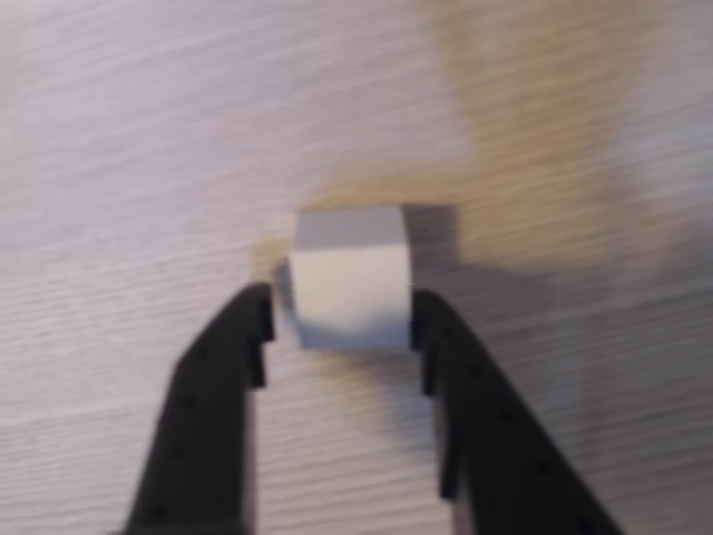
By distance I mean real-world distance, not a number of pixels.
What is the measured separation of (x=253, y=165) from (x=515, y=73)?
0.086 metres

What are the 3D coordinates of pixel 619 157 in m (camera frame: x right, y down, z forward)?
(0.084, -0.037, 0.123)

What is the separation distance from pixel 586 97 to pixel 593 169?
0.022 meters

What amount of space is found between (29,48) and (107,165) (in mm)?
43

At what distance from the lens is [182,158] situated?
0.121 m

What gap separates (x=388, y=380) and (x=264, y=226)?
66 mm

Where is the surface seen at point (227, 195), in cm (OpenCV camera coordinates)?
(-4.0, -2.5, 12.3)

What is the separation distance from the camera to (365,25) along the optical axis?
0.117 meters

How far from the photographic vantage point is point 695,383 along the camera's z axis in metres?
0.132

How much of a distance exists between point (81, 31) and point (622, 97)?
16.8cm

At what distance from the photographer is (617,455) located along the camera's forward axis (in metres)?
0.135

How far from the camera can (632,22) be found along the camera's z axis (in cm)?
11.8

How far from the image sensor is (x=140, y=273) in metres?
0.126

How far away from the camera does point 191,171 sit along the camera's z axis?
12.2 centimetres

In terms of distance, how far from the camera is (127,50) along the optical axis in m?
0.117

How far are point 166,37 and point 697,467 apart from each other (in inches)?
9.06

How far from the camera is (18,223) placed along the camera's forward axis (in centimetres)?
12.3

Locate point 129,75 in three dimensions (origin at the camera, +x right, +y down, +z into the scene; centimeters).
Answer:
(-6.9, -6.0, 11.8)
